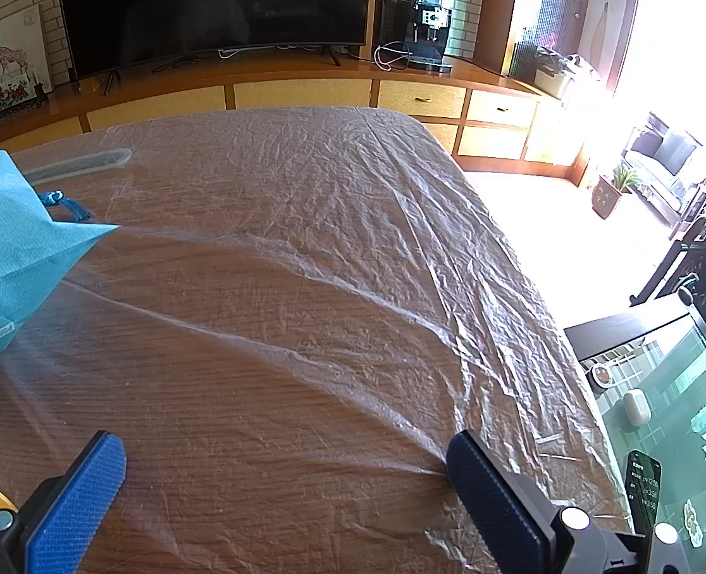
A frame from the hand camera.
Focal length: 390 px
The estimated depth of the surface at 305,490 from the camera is 4.0 inches.
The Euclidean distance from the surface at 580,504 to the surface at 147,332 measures 6.8 inches.
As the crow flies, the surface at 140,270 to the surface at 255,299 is 2.2 inches.
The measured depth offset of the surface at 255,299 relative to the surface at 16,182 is 2.4 inches.
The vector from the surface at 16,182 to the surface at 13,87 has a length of 75.5 inches.
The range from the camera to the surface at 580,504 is 4.2 inches.
